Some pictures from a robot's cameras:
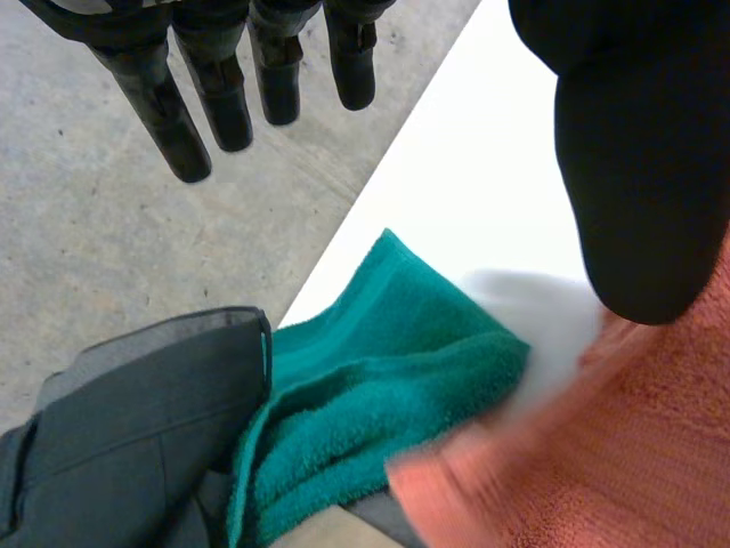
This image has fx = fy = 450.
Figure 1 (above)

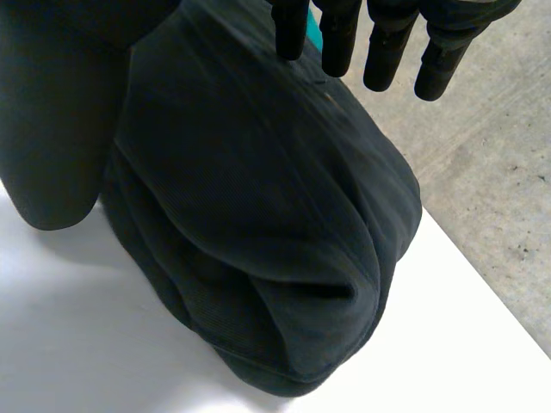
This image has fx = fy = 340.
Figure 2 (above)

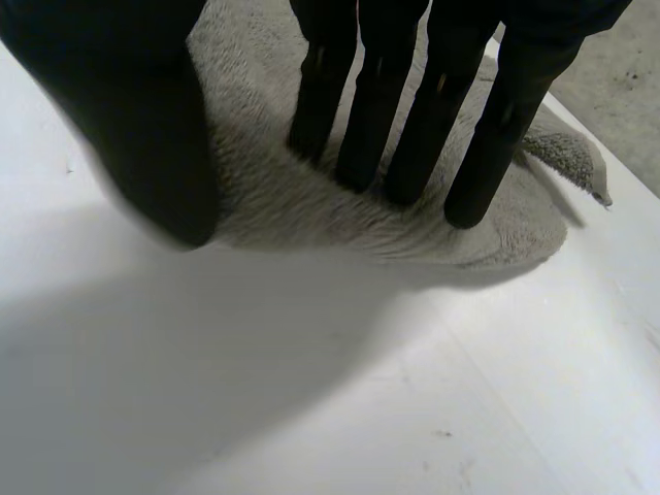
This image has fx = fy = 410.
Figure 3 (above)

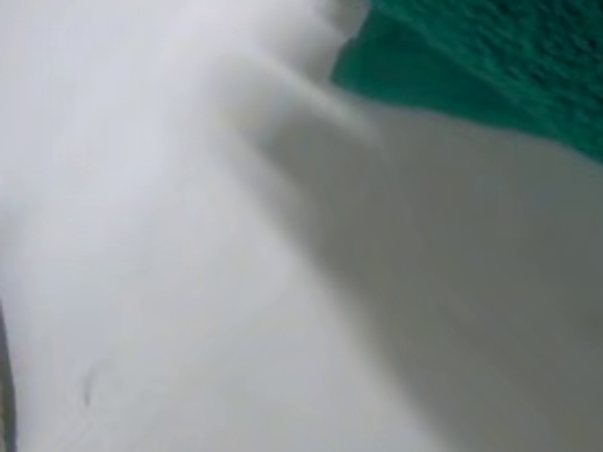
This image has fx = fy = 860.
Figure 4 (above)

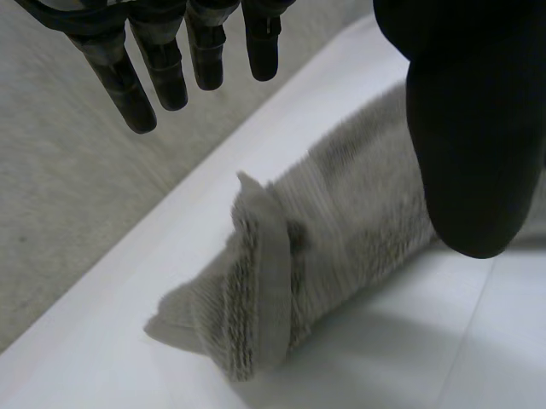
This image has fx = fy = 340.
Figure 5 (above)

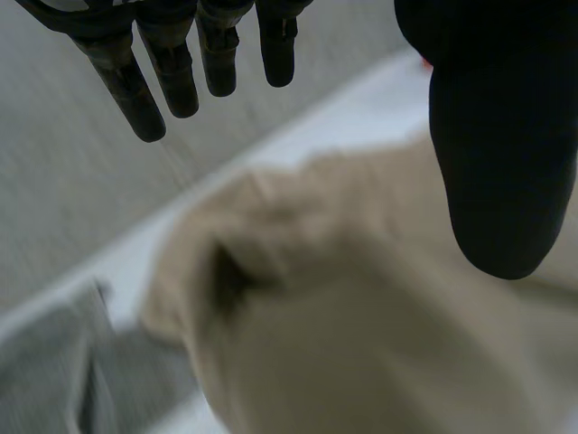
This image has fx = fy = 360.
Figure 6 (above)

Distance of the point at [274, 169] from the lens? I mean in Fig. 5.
Roughly 38.9 centimetres.

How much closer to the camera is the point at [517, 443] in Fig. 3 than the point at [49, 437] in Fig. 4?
5.2 centimetres.

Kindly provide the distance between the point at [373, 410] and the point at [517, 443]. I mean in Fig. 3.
Roughly 5.8 centimetres.

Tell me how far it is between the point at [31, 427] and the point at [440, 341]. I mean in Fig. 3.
Roughly 12.2 centimetres.

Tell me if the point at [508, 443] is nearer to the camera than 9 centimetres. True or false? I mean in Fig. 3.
False.

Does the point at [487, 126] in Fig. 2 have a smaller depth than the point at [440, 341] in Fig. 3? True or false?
False.

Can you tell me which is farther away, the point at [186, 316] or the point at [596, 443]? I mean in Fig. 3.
The point at [596, 443].

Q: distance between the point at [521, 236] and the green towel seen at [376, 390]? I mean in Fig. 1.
Roughly 13.1 centimetres.

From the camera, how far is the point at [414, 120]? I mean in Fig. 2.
Roughly 67.1 centimetres.

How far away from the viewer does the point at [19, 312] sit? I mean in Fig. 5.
Roughly 48.6 centimetres.

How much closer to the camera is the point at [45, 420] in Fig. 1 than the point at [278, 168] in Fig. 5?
17.7 centimetres.

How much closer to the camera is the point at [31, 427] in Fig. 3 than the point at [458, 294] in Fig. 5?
7.6 centimetres.

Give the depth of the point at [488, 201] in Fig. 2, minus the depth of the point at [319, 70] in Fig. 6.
-28.2 centimetres.

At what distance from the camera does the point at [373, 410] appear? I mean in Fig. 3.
Roughly 11.7 centimetres.

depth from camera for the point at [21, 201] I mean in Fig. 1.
Roughly 46.8 centimetres.

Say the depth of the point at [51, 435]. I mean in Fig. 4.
Roughly 18.9 centimetres.

